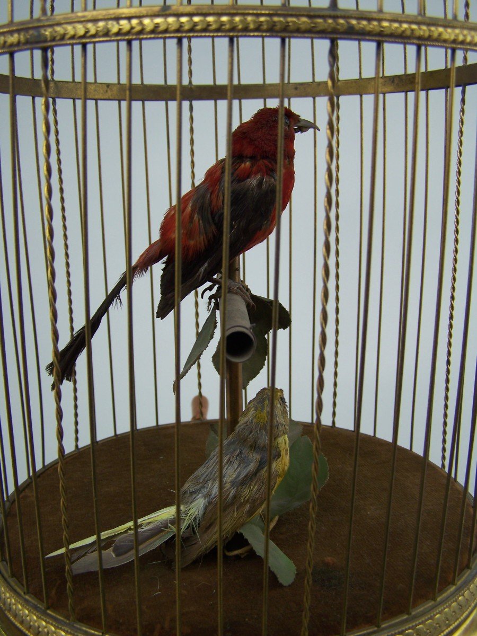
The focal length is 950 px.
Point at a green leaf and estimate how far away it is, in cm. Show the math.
Location: (260, 335)
Edges: (242, 388), (273, 302)
Size in pixels = √((273 - 242)² + (388 - 302)²) = 91 px
Physical size ≈ 4.3 cm
Depth = focal length · physical size / size in pixels = 950 · 4.3 / 91 = 44.9 cm
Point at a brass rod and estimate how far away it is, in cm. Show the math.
Location: (88, 329)
Edges: (83, 0), (101, 619)
Size in pixels = √((101 - 83)² + (619 - 0)²) = 619 px
Physical size ≈ 21.5 cm
Depth = focal length · physical size / size in pixels = 950 · 21.5 / 619 = 33.0 cm
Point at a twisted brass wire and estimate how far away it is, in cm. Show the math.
Location: (53, 324)
Edges: (41, 53), (72, 618)
Size in pixels = √((72 - 41)² + (618 - 53)²) = 566 px
Physical size ≈ 20.6 cm
Depth = focal length · physical size / size in pixels = 950 · 20.6 / 566 = 34.6 cm
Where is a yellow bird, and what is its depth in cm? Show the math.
Location: (204, 495)
Edges: (75, 573), (286, 432)
Size in pixels = √((286 - 75)² + (573 - 432)²) = 254 px
Physical size ≈ 10.7 cm
Depth = focal length · physical size / size in pixels = 950 · 10.7 / 254 = 40.0 cm
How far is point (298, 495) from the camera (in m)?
0.427
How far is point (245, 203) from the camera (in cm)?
43.5
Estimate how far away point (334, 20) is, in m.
0.319
